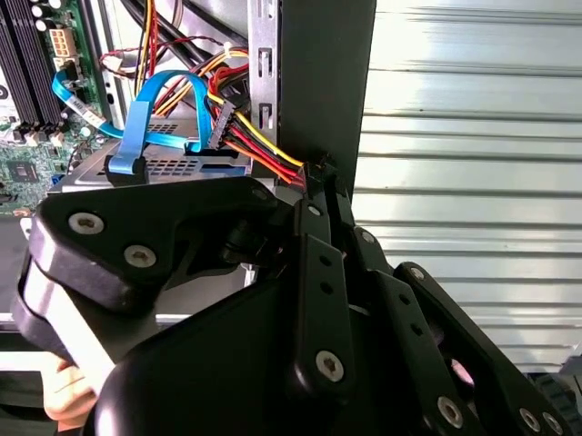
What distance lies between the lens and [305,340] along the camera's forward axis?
67 millimetres

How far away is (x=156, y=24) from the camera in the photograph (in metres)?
0.23

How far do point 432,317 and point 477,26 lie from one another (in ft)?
0.93

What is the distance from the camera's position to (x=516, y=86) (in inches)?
12.46

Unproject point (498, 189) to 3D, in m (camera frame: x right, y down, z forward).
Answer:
(0.217, -0.028, 0.371)

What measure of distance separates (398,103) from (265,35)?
21.3 cm

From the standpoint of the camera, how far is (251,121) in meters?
0.16

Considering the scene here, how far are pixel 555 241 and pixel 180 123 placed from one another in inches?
16.58

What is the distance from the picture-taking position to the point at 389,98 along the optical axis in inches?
12.65

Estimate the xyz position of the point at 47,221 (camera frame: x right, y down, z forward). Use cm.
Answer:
(-4.6, 0.1, 6.7)

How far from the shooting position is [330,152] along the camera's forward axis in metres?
0.16

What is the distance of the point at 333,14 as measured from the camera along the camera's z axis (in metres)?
0.13

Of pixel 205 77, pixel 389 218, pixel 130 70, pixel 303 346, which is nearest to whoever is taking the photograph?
pixel 303 346

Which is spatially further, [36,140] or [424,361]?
[36,140]

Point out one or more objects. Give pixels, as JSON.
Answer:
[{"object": "thin blue cable", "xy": [137, 118]}]

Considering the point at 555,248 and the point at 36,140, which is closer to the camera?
the point at 36,140

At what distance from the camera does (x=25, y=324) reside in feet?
0.26

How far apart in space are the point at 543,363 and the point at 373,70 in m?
0.50
